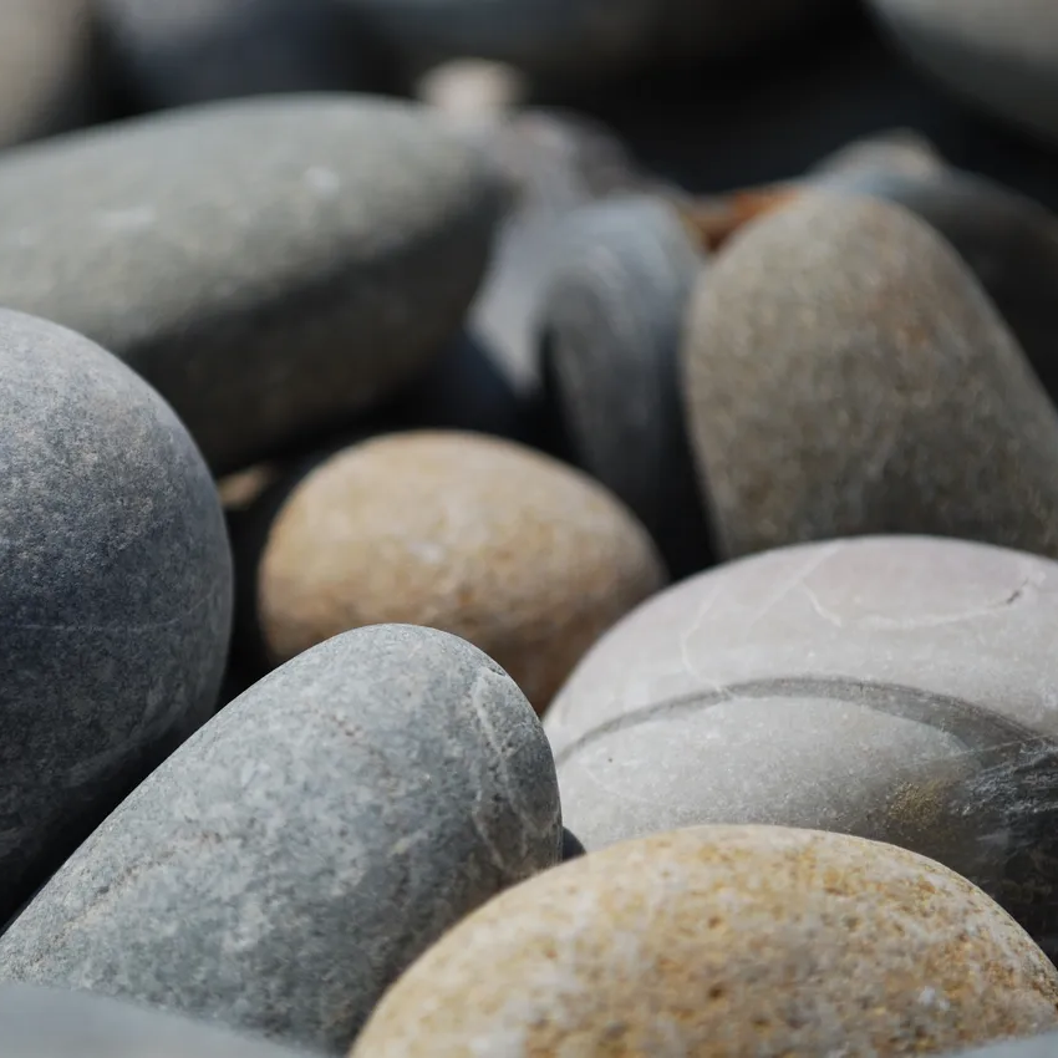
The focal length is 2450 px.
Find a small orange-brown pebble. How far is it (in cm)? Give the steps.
Pixel: (454, 554)
Edge pixels: (269, 540), (660, 568)
Apparent size = sqrt((660 - 269)^2 + (568 - 540)^2) = 392 px
Actual size ≈ 5.1 cm
Depth = focal length * actual size / apparent size = 2450 * 5.1 / 392 = 31.9 cm
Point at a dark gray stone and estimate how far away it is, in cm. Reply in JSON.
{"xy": [158, 263], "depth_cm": 32.6}
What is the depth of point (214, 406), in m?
0.329
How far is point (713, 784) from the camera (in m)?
0.271
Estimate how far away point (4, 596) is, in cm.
25.7
